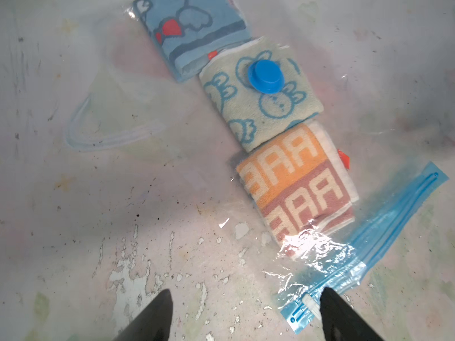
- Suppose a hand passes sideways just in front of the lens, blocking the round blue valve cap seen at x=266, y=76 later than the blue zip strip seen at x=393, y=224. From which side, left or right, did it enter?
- right
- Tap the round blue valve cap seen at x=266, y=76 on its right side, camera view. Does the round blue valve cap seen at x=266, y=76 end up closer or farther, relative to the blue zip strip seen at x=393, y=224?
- farther
